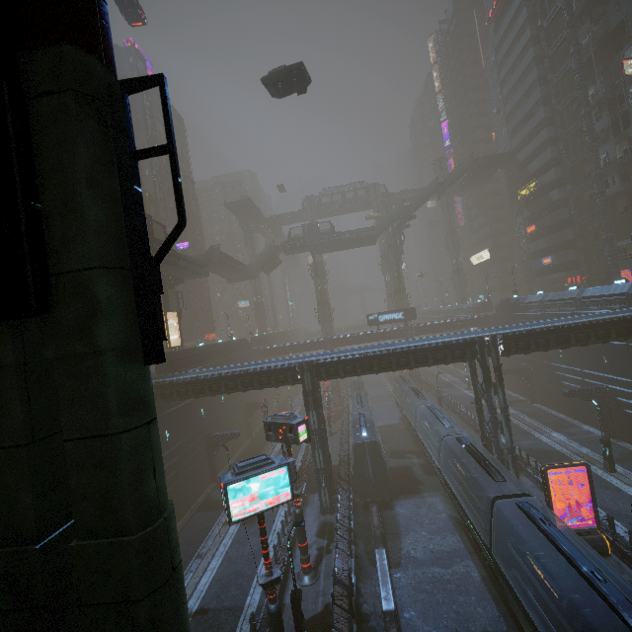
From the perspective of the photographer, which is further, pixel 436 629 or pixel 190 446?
pixel 190 446

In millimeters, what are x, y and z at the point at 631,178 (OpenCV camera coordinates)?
(38783, -16933, 38844)

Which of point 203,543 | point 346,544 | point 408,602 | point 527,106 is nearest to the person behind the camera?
point 408,602

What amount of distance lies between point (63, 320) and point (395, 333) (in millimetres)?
52087

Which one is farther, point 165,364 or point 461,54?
point 461,54

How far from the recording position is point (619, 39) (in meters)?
37.5

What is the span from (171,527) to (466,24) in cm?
10325

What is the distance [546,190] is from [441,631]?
182 feet

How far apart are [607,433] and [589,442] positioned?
6.83ft

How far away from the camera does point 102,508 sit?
136 inches

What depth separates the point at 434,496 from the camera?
1042 inches

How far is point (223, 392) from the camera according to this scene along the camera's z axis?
81.9ft

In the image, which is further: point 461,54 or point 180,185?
point 461,54

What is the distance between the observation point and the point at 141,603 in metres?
3.36

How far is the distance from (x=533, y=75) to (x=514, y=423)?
49527mm

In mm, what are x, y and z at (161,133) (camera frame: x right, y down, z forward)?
(-27846, -32828, 56938)

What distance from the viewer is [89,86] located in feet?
11.9

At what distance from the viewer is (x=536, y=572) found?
12.8 meters

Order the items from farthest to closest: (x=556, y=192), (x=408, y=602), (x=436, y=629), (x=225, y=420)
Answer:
(x=556, y=192) > (x=225, y=420) > (x=408, y=602) > (x=436, y=629)

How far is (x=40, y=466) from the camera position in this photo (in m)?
3.70

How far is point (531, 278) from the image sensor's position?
57000mm

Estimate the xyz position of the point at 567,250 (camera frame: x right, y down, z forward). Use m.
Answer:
(35.86, -9.37, 45.09)

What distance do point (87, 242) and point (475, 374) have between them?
2779 cm
